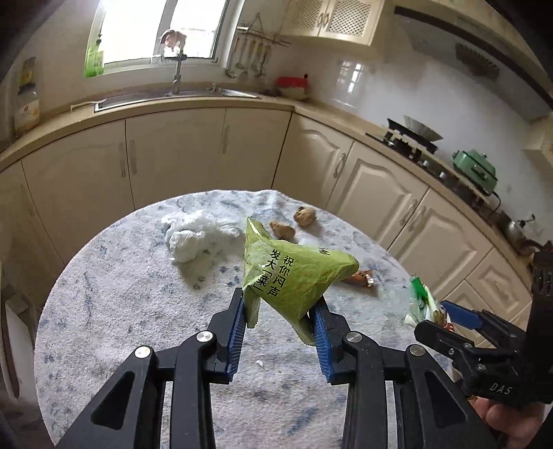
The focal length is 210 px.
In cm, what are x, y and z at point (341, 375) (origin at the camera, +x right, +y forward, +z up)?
(2.2, 6.4, -4.5)

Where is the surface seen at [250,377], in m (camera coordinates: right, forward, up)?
(-0.028, 0.191, -0.133)

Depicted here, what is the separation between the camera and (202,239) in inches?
10.94

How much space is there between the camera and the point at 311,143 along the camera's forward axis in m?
1.05

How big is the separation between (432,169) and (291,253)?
42.06 inches

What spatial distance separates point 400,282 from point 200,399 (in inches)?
15.24

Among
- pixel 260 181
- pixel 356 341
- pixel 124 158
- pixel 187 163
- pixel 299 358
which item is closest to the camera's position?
pixel 356 341

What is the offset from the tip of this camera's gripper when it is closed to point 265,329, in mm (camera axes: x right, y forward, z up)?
(-13, 105, -61)

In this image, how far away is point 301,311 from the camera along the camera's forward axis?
0.10 meters

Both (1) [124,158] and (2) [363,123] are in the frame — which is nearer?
(1) [124,158]

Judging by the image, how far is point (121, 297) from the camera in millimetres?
208

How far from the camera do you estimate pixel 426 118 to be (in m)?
0.99

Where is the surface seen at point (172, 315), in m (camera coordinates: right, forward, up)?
(-0.117, 0.216, -0.078)

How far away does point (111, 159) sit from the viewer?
1.831ft

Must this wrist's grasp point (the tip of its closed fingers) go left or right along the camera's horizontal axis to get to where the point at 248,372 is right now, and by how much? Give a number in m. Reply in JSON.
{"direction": "left", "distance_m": 0.030}

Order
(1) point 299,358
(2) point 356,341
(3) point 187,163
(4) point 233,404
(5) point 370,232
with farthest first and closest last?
(5) point 370,232 → (3) point 187,163 → (1) point 299,358 → (4) point 233,404 → (2) point 356,341

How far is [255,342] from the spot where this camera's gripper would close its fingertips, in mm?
118

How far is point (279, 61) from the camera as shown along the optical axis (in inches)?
49.73

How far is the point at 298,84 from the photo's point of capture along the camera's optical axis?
4.393ft

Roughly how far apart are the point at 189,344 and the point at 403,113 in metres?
1.60

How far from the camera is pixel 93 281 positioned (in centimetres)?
20.6

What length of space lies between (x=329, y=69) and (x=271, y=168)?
1006 mm

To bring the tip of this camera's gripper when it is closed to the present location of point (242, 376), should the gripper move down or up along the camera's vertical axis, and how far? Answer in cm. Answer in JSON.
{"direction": "down", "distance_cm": 9.7}

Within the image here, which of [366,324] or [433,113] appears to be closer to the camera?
[366,324]

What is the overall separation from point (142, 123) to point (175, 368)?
798 mm

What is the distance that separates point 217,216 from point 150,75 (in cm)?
114.0

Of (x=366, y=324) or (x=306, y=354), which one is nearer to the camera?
(x=306, y=354)
